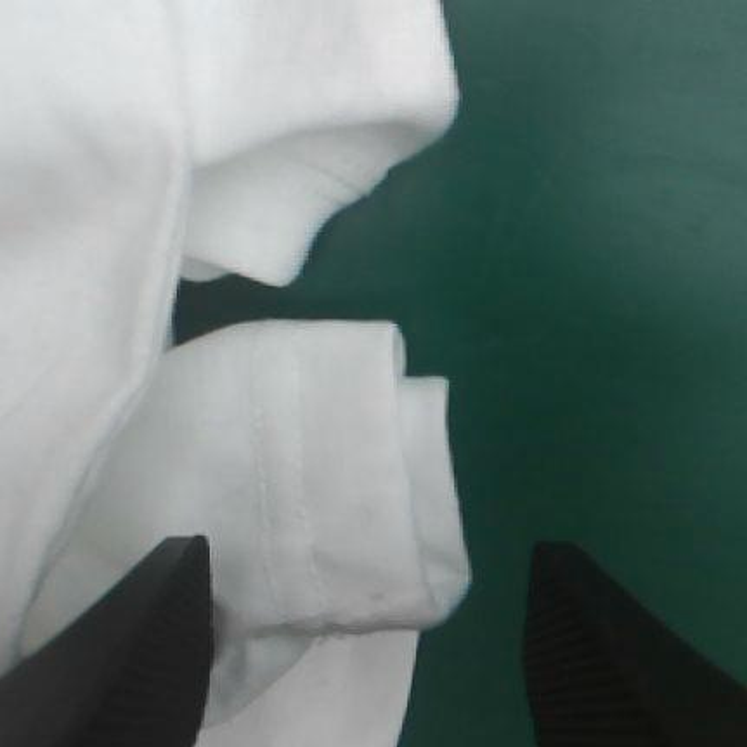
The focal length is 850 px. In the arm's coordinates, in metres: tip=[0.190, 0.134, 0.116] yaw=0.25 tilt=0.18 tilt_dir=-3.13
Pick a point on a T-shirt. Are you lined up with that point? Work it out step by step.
T-shirt: at (326, 503)
Spot straight below the gripper: (378, 562)
Error right in the picture ~ -0.009 m
Error up in the picture ~ 0.009 m
Picture right, in the arm's axes = (cos(yaw), sin(yaw)) = (cos(0.25), sin(0.25)) = (0.969, 0.247)
Picture up, in the arm's axes = (-sin(yaw), cos(yaw)) = (-0.247, 0.969)
Move = error right * picture right + error up * picture up = -0.009 * (0.969, 0.247) + 0.009 * (-0.247, 0.969) = (-0.011, 0.006) m
New position = tip + move = (0.190, 0.134) + (-0.011, 0.006) = (0.179, 0.140) m
Distance to move = sqrt((-0.011)**2 + 0.006**2) = 0.013 m
Lined up (within 0.02 m)? 0.013 < 0.02, so yes
